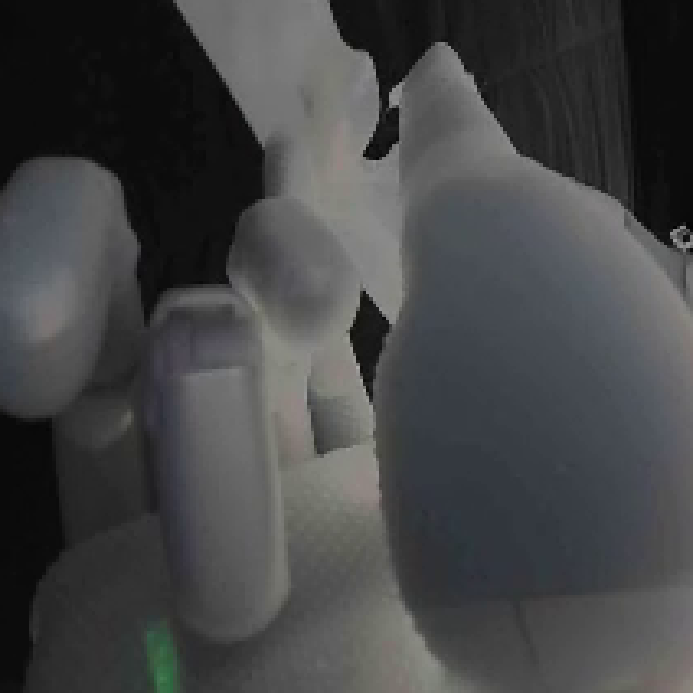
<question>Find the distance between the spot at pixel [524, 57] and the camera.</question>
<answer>About 101.5 centimeters from the camera.</answer>
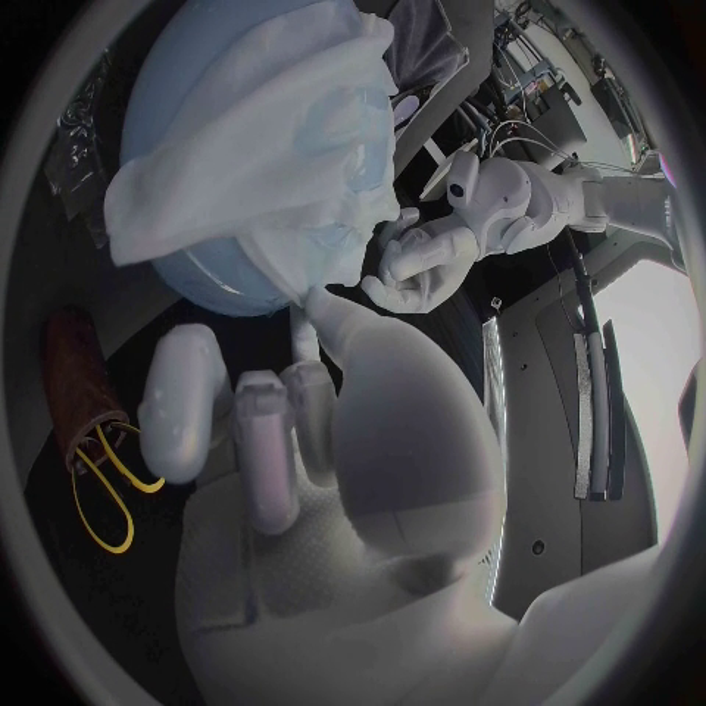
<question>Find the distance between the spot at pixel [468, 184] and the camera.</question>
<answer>About 16.7 centimeters from the camera.</answer>
